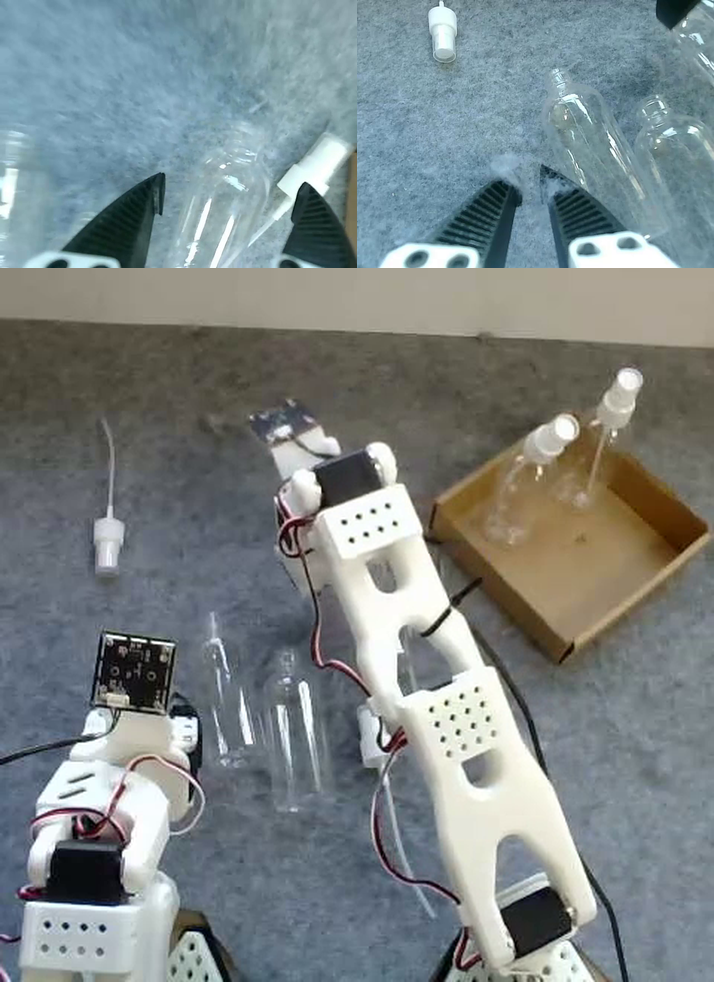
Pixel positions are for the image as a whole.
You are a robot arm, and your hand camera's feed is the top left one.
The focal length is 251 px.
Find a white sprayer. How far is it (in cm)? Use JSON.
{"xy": [315, 164], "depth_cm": 13.9}
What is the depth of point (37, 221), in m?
0.16
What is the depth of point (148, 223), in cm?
10.5
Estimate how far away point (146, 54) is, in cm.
13.8
